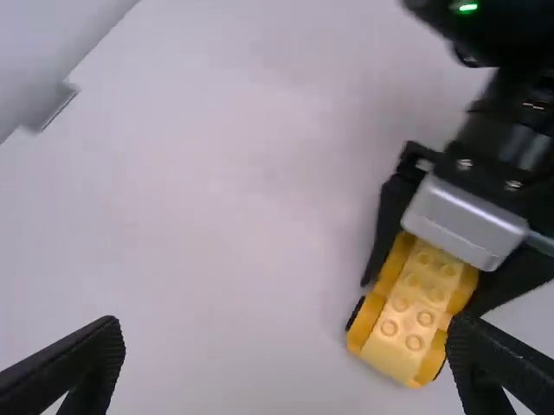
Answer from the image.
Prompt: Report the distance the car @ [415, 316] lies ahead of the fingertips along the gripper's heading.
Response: ~3.3 inches

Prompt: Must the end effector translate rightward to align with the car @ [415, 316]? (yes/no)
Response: yes

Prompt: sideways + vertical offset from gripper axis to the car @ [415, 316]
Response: right: 3.1 inches; down: 2.9 inches

